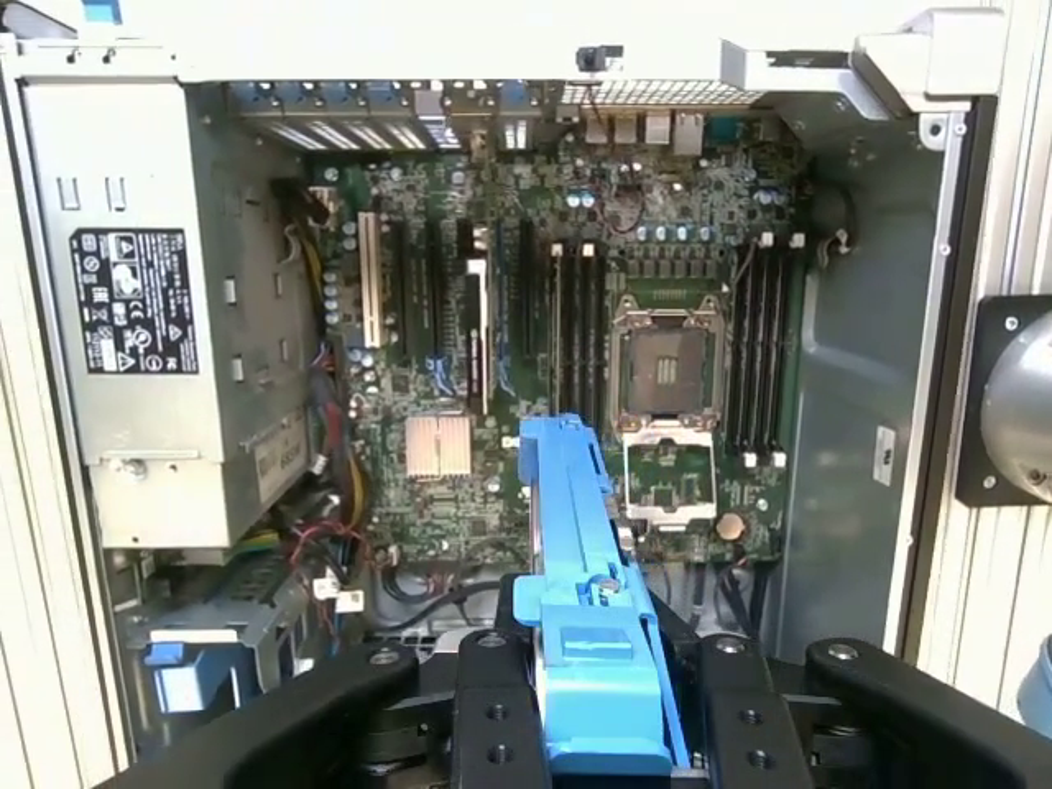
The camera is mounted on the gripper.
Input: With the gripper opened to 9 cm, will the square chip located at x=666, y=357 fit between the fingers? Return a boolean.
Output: true
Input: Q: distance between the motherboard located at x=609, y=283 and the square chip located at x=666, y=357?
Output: 6.5 cm
